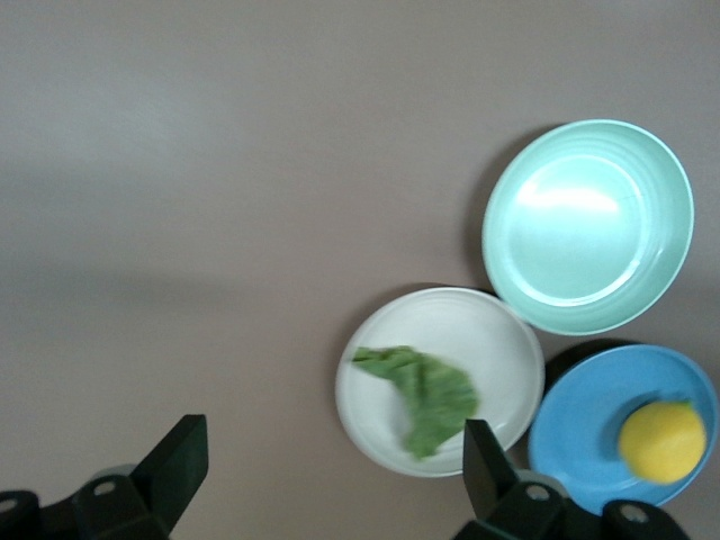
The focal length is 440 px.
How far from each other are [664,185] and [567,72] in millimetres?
138

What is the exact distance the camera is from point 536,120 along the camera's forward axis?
0.396 m

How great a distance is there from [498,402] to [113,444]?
1.299ft

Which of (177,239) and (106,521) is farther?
(177,239)

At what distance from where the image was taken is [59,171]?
38.1cm

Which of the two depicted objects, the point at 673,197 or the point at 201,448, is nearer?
the point at 201,448

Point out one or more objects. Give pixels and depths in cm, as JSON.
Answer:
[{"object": "beige plate", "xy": [500, 349], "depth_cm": 43.2}, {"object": "lemon", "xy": [664, 440], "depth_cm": 41.5}, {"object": "lettuce", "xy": [422, 395], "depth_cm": 42.9}]

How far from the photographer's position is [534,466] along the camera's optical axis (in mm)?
449

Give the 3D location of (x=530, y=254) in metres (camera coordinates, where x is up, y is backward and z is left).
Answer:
(0.019, -0.414, -0.159)

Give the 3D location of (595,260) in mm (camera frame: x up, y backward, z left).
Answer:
(14, -422, -226)

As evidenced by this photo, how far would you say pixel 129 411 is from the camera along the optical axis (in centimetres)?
43.4

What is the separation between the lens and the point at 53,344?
1.361 ft

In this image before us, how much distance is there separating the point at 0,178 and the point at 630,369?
623 mm

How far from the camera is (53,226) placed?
0.391m

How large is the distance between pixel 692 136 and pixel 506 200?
0.624ft

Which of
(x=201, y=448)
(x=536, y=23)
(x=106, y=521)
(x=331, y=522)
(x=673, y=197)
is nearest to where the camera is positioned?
(x=106, y=521)

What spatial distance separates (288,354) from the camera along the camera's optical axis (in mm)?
430

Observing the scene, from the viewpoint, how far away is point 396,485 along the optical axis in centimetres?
46.9
